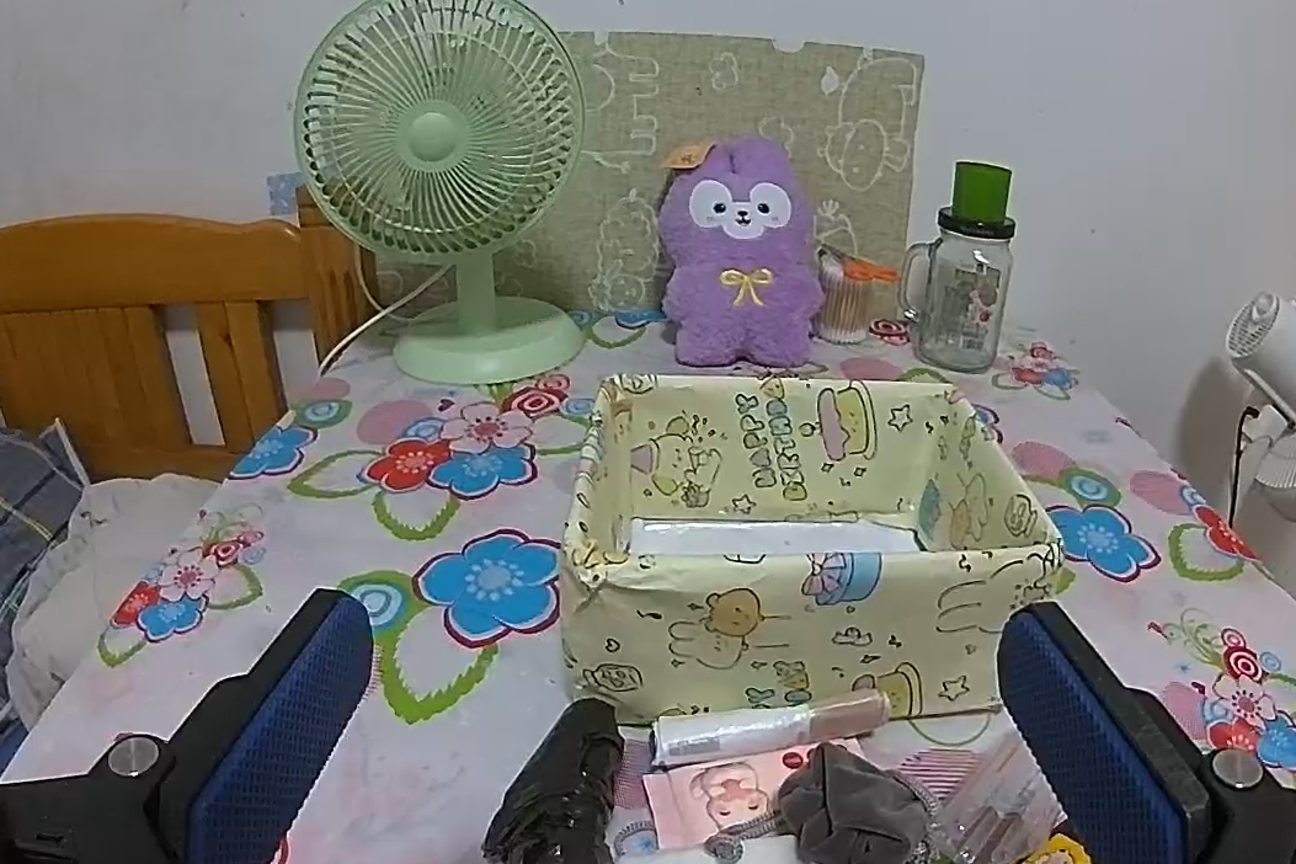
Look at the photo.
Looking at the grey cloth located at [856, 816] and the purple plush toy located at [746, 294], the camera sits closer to the grey cloth.
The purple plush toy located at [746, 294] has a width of 125 mm.
